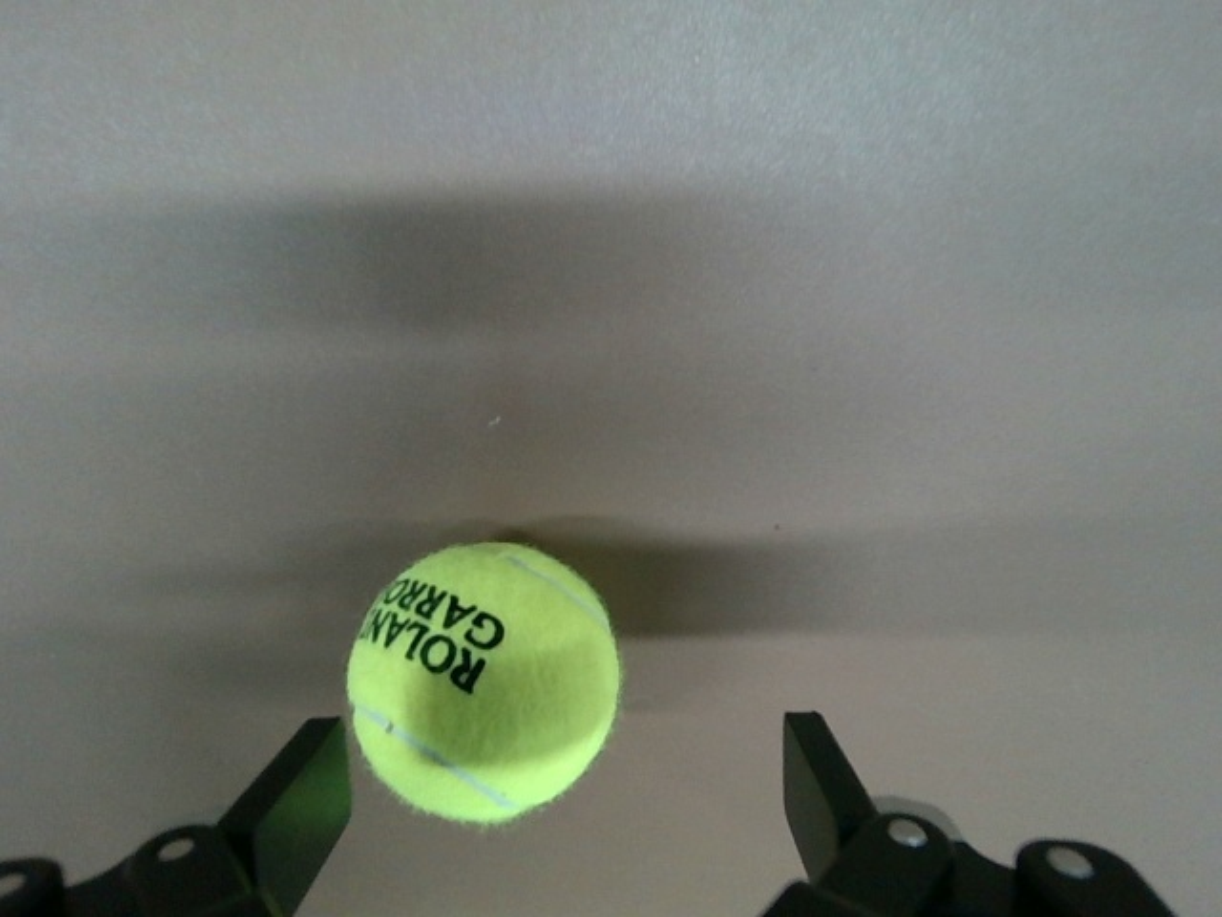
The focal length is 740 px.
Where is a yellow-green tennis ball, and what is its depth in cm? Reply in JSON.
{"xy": [485, 660], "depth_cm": 16.2}
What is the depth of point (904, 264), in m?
0.181
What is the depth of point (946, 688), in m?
0.227
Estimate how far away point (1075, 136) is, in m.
0.169
